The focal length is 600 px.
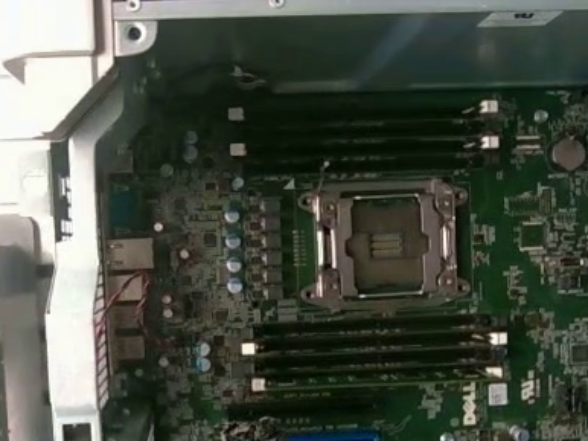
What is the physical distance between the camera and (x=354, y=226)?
0.365m

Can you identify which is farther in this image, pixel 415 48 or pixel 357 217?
pixel 357 217

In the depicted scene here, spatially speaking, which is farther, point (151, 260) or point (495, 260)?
point (495, 260)

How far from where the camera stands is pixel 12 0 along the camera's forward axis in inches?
7.99

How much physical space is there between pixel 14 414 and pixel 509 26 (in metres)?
0.342

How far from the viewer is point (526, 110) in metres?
0.387

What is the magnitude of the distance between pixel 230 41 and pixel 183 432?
0.224m

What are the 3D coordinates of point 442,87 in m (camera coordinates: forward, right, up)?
(0.371, 0.086, 0.077)

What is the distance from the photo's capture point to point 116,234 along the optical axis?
33.0cm

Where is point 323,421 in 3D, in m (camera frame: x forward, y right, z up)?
(0.359, 0.018, -0.122)

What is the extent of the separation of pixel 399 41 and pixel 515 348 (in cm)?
20.4

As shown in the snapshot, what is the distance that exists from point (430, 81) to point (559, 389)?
0.204 metres

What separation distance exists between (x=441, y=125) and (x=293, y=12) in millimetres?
181

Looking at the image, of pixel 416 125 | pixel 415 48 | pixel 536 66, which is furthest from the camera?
pixel 416 125

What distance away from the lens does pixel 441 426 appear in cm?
37.0

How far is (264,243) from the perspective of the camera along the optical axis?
0.355 m

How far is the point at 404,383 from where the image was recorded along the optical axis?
367 mm

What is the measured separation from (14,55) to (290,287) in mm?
207

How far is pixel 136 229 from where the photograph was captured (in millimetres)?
343

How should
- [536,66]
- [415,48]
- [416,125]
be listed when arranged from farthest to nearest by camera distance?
[416,125]
[536,66]
[415,48]

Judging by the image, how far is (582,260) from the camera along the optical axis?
14.78 inches

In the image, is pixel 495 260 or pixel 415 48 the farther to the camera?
pixel 495 260

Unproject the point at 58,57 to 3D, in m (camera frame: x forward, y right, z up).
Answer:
(0.205, -0.082, 0.057)
